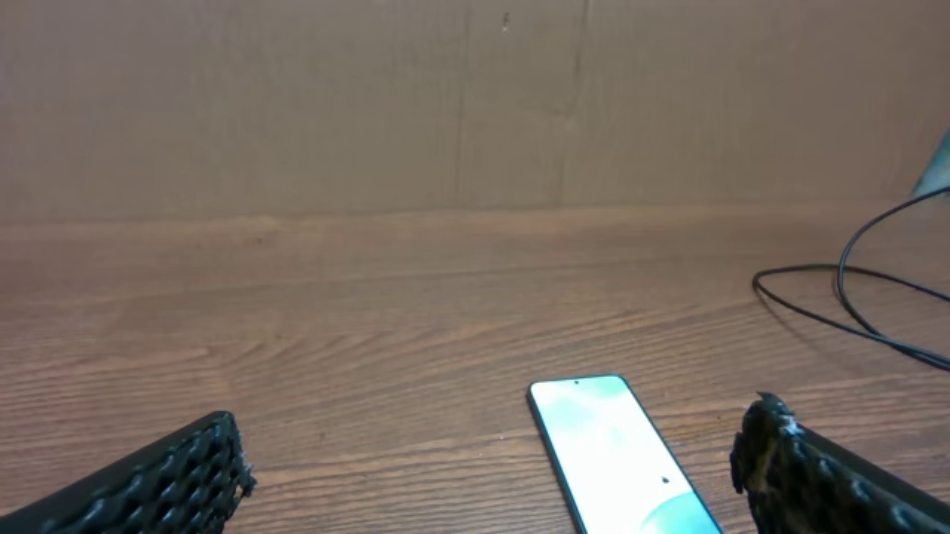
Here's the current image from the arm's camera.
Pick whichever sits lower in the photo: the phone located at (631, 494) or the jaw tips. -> The phone located at (631, 494).
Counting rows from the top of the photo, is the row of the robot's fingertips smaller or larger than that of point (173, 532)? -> Smaller.
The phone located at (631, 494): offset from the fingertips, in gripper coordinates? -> 9.0 centimeters right; 16.6 centimeters down; 12.0 centimeters forward.
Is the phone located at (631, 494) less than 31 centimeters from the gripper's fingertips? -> Yes.
